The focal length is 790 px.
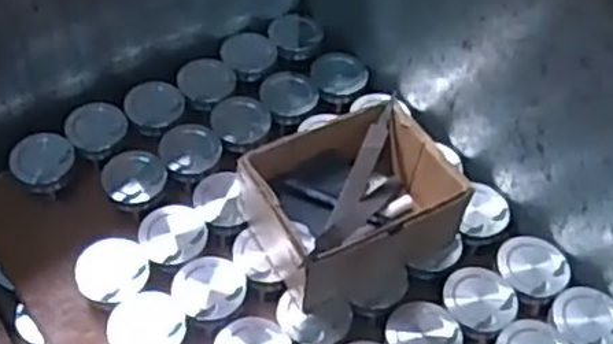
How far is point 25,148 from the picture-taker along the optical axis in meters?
0.933

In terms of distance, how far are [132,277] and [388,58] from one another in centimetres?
41.4

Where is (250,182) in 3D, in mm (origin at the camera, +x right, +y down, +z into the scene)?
(-58, 11, 806)

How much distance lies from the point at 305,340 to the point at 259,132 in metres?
0.285

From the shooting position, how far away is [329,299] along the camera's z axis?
0.818 metres

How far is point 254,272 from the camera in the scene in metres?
0.842

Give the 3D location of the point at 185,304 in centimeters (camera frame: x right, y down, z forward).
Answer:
(-12.6, 13.8, 81.1)

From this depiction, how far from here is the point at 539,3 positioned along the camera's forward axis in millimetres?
747

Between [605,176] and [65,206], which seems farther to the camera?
[65,206]

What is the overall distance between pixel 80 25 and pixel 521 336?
58.5cm

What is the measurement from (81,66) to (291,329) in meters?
0.401

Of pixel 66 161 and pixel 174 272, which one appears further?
pixel 66 161

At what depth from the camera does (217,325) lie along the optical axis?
31.97 inches

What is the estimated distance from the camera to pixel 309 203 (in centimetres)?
84.4

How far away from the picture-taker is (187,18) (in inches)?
38.60

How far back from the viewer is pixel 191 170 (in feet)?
3.042

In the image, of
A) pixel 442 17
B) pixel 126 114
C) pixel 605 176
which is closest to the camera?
pixel 605 176

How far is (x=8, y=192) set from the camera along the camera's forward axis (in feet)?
3.021

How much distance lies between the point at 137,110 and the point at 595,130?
0.522m

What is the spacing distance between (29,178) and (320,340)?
39.0 centimetres

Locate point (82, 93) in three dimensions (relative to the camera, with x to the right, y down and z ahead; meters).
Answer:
(-0.275, -0.096, 0.952)

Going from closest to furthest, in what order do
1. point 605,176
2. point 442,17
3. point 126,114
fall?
point 605,176 < point 442,17 < point 126,114

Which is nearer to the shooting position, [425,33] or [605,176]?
[605,176]
